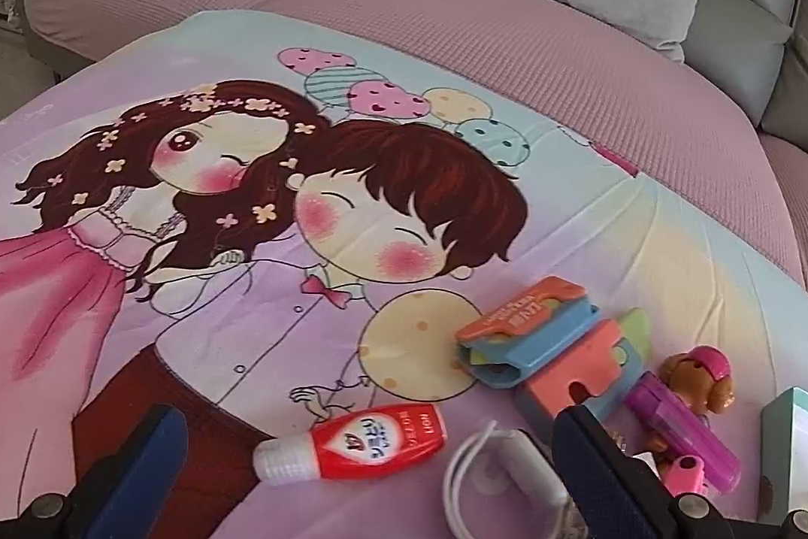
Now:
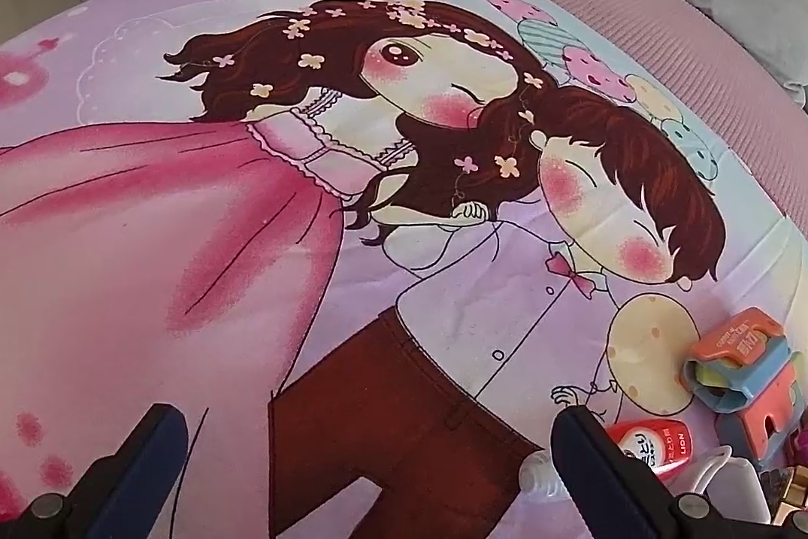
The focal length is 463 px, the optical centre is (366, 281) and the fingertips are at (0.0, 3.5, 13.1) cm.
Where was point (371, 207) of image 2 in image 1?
[145, 272]
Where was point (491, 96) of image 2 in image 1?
[257, 155]
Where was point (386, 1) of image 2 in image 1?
[183, 94]
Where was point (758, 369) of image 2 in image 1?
[533, 337]
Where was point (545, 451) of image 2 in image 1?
[277, 440]
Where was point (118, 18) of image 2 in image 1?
out of view
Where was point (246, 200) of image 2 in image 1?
[60, 285]
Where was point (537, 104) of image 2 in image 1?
[303, 149]
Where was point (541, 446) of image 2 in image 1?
[274, 436]
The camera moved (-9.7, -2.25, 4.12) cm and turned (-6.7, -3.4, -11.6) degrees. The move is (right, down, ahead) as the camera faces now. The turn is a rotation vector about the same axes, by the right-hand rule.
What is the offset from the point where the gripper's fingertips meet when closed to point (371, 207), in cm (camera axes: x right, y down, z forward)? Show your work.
Same point in image 1: (145, 272)
Lens distortion: too large to triangulate
Estimated depth ≈ 18.1 cm
Right of the camera = (x − centre x) × depth / focal length = (371 − 366) × 18.1 / 463 = 0.2 cm
Down from the camera = (y − centre y) × depth / focal length = (207 − 281) × 18.1 / 463 = -2.9 cm
Offset = (right, down, depth) − fingertips = (0.2, -2.9, 18.1) − (0.0, 3.5, 13.1) = (0.2, -6.4, 5.0) cm
Between the fingers? no
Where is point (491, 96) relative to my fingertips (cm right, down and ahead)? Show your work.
Same point in image 1: (257, 155)
Lens distortion: too large to triangulate
Estimated depth ≈ 22.4 cm
Right of the camera ≈ 6.6 cm
Down from the camera ≈ -9.8 cm
Offset = (right, down, depth) − fingertips = (6.6, -9.8, 22.4) − (0.0, 3.5, 13.1) = (6.6, -13.3, 9.3) cm
Between the fingers? no
